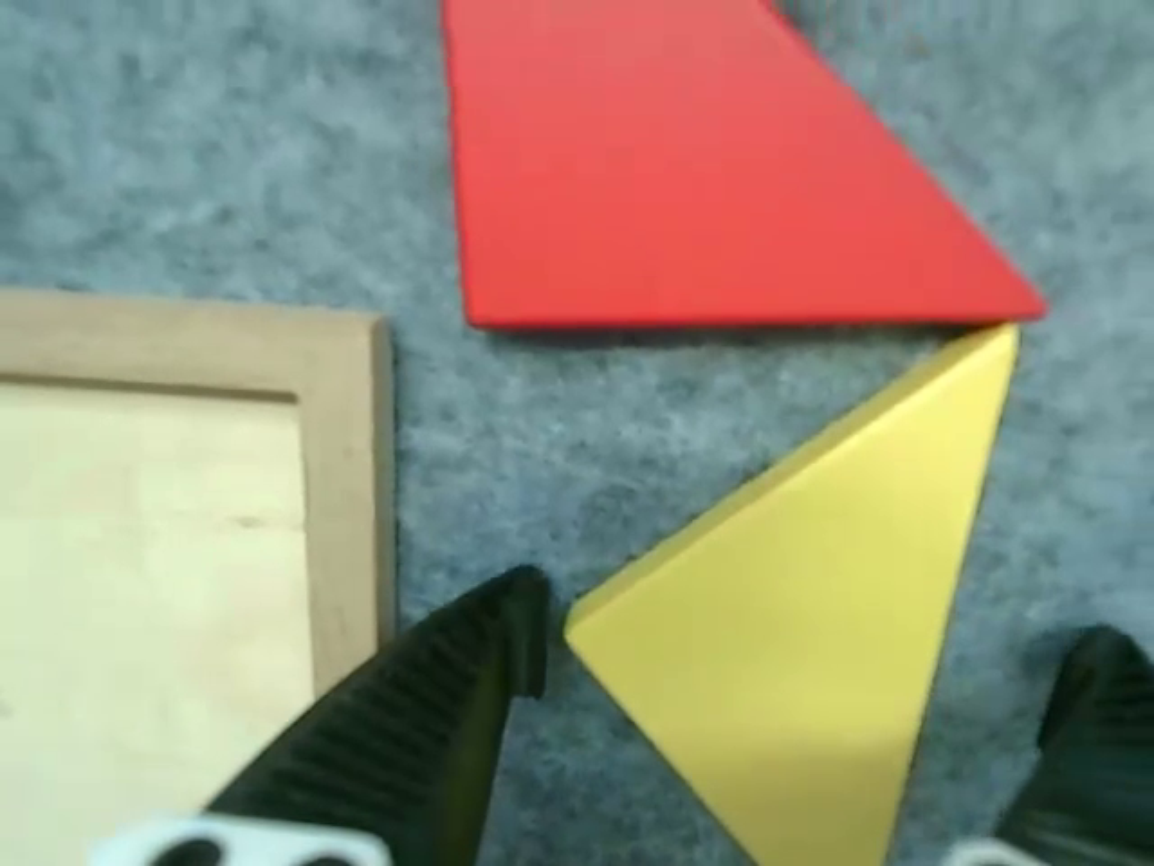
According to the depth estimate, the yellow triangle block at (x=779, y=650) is 0.11 m from the camera.
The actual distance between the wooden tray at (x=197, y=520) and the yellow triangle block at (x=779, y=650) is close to 0.08 m.
